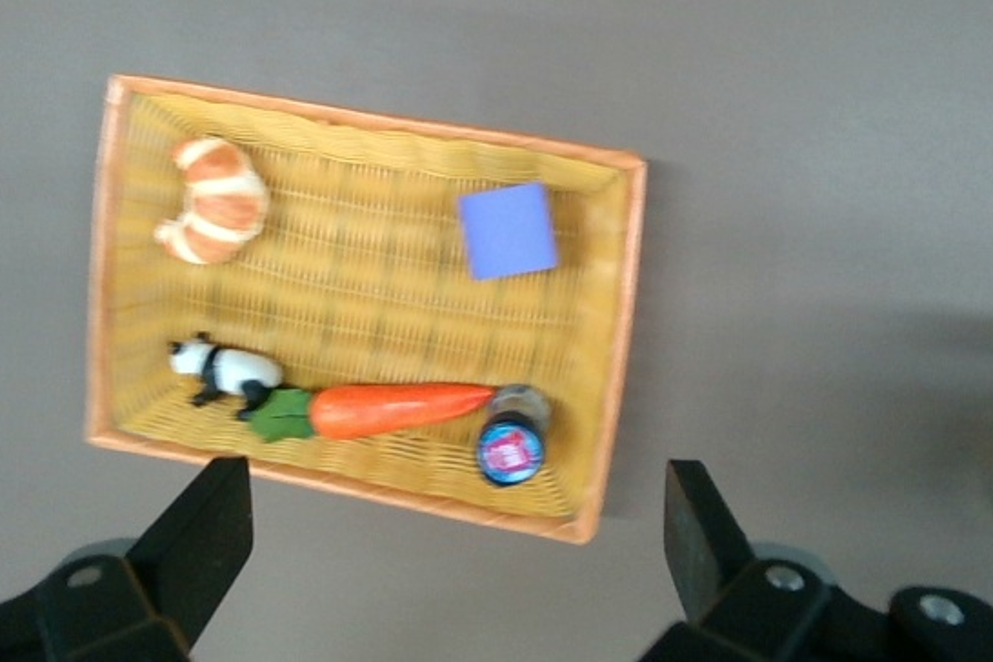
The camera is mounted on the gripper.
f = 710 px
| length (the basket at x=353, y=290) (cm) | 40.1 |
